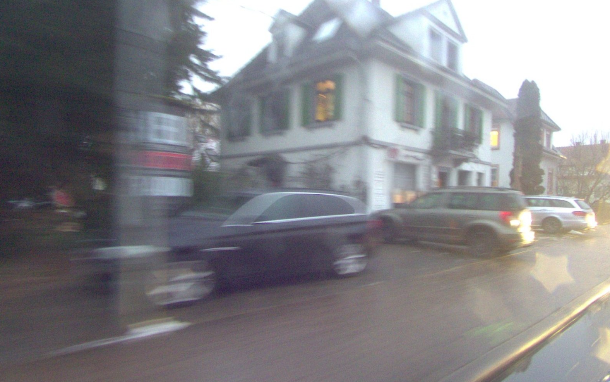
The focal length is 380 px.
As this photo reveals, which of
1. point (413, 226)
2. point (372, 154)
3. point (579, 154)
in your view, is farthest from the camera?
point (579, 154)

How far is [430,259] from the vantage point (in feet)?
27.5

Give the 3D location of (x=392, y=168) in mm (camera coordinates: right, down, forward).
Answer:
(3217, -776, 14399)

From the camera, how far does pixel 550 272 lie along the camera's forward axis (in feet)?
25.5

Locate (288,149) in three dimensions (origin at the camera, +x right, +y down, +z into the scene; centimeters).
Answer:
(-72, -168, 1651)

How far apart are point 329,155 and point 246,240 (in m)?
9.81

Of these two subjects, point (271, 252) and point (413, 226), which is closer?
point (271, 252)

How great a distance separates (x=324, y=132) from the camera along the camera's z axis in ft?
49.6

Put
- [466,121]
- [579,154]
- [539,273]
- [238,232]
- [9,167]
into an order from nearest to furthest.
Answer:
[238,232] → [9,167] → [539,273] → [466,121] → [579,154]

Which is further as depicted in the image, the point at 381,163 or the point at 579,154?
the point at 579,154

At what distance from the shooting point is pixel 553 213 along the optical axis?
1593 cm

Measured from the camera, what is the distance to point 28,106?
5.09m

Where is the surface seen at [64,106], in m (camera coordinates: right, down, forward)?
(-3.42, -1.15, 5.36)

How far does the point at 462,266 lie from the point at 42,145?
7663 millimetres

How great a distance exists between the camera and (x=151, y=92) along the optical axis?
3874 millimetres

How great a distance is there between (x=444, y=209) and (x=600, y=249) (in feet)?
17.8

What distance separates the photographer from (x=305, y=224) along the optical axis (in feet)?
18.9

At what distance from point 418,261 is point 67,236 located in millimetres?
9250

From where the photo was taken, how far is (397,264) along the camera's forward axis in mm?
7673

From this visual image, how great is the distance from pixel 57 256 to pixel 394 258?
6.64m

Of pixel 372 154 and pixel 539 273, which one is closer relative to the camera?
pixel 539 273

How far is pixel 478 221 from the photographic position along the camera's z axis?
9.25 meters

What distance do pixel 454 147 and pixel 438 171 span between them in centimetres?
121
